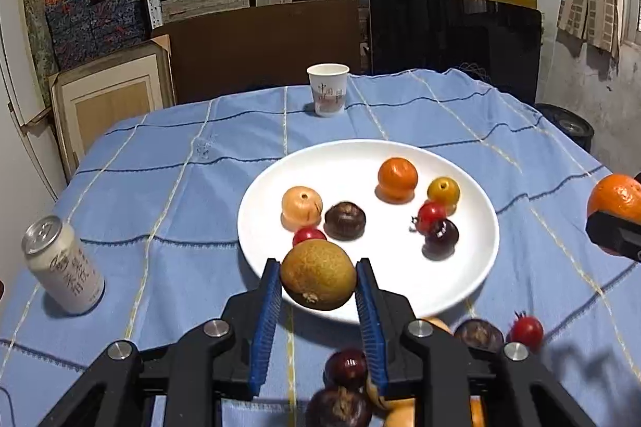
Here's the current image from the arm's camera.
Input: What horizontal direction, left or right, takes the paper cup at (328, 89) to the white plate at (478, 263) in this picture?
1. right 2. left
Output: 1
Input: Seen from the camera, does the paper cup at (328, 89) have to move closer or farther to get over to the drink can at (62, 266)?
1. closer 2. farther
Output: 1
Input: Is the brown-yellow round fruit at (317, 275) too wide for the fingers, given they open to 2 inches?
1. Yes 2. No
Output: 2
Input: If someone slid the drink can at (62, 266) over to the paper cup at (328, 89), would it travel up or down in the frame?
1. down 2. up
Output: 2
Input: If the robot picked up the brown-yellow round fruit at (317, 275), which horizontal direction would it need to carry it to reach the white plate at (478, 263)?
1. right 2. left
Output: 1
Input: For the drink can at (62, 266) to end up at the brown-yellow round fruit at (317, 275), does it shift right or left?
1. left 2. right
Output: 2
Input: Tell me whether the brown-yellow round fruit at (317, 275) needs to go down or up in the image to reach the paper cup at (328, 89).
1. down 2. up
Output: 2
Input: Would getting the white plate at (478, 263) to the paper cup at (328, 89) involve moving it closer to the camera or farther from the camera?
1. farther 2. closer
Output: 1
